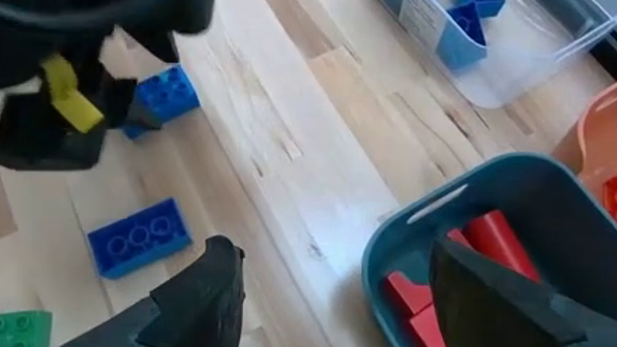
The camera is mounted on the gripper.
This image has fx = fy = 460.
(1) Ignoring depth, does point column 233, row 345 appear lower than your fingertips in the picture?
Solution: Yes.
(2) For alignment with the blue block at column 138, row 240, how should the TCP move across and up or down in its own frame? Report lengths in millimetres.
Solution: Left by 117 mm; down by 93 mm.
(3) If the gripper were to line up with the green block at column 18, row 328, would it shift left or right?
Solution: Left.
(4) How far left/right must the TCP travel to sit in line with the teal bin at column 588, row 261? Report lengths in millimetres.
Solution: Right by 175 mm.
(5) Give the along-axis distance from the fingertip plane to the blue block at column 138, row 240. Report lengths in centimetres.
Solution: 18.7 cm.
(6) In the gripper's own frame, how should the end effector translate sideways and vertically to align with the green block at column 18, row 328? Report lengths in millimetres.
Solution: Left by 187 mm; down by 134 mm.
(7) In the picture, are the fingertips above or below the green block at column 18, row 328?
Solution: Above.
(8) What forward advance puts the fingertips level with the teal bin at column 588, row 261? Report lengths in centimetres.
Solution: 15.1 cm.
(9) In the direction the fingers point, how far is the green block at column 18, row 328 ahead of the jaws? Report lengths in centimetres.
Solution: 14.3 cm.
